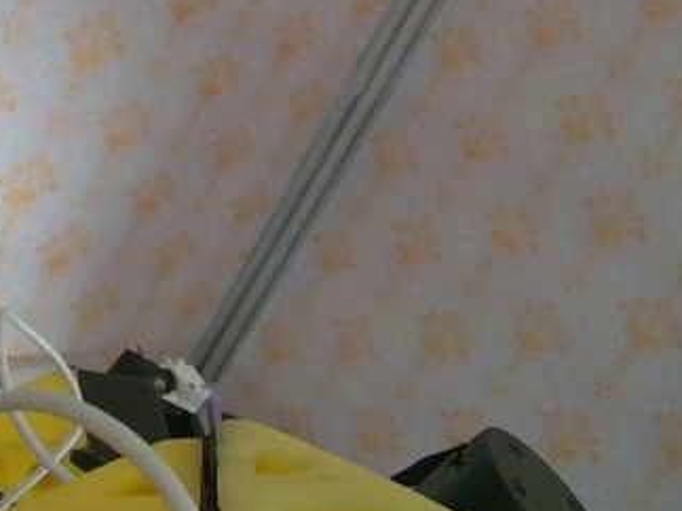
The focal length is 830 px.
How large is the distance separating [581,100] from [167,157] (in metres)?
0.375

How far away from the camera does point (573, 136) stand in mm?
781

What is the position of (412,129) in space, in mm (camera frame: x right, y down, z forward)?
(71, -129, 854)

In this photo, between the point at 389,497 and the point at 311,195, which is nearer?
the point at 389,497

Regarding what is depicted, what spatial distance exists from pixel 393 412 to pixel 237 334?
0.635ft

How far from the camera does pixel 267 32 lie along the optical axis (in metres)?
0.716

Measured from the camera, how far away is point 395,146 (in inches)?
34.00

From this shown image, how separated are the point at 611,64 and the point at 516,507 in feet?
1.900

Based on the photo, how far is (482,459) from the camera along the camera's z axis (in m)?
0.286

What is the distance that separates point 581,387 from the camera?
78.3 cm

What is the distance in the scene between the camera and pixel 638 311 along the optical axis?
75.8cm

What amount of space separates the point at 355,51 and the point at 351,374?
33.3cm

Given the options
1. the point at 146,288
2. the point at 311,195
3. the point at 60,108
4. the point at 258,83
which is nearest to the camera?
the point at 60,108

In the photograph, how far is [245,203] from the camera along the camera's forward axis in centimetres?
85.4

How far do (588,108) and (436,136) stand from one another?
0.474ft

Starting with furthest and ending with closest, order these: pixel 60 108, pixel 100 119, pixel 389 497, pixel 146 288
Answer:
pixel 146 288 → pixel 100 119 → pixel 60 108 → pixel 389 497

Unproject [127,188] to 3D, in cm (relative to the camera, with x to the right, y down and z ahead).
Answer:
(-18.6, -5.8, 70.6)

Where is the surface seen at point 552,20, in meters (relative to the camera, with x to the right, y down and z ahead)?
(0.193, -0.219, 0.785)

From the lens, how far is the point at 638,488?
0.762 meters

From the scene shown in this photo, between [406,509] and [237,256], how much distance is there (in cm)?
84.0

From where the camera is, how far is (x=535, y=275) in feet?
2.623

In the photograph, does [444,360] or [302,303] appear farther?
[302,303]

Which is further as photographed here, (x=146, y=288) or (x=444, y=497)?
(x=146, y=288)
